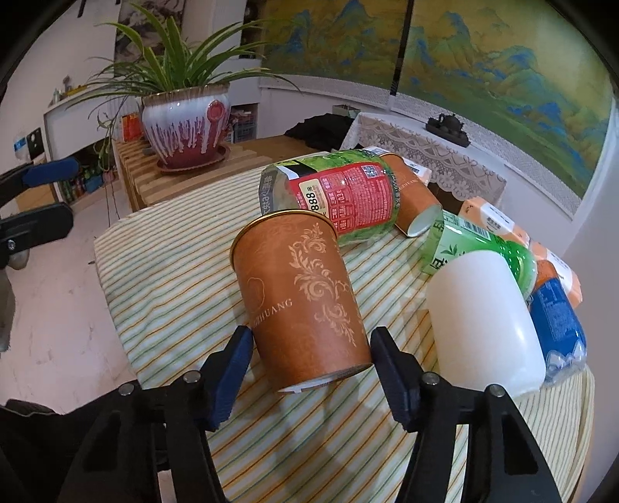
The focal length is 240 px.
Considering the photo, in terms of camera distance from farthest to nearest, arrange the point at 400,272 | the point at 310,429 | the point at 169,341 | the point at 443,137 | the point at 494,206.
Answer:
the point at 443,137, the point at 494,206, the point at 400,272, the point at 169,341, the point at 310,429

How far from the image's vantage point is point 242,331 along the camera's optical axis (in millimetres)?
108

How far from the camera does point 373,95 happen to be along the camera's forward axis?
1.367 meters

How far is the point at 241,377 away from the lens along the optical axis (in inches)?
3.78

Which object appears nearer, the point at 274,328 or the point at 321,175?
the point at 274,328

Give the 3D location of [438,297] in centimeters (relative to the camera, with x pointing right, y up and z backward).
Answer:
(8.6, -2.0, -14.4)

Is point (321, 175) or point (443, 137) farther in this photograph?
point (443, 137)

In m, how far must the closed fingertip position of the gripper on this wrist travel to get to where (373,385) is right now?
0.056

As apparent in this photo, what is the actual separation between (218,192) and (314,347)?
24.7 cm

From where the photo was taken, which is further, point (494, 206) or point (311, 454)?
point (494, 206)

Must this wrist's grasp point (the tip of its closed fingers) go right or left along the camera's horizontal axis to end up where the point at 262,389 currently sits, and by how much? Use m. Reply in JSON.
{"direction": "left", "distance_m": 0.030}

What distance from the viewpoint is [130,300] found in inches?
5.93

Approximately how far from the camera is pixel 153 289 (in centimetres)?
16.2

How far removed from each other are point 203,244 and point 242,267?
0.105 metres

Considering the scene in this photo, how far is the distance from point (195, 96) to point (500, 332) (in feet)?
1.401

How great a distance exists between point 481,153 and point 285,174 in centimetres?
136.0

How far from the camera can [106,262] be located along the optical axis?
0.171 m

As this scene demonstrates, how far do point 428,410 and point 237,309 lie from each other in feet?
0.454

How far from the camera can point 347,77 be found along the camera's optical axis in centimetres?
139.4

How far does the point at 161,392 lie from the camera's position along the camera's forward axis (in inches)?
2.59

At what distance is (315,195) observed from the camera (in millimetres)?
152

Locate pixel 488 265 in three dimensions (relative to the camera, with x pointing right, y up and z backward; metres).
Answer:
(0.115, 0.002, -0.123)

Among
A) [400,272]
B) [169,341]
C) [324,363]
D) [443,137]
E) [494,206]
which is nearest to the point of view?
[324,363]

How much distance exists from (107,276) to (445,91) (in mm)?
1794

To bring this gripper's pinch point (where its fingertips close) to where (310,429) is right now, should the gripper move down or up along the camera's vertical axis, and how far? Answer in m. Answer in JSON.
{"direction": "down", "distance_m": 0.055}

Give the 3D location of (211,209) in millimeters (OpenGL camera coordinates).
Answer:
(-111, 65, -245)

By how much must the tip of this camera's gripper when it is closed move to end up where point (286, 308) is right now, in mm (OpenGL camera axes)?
(-12, 19, 25)
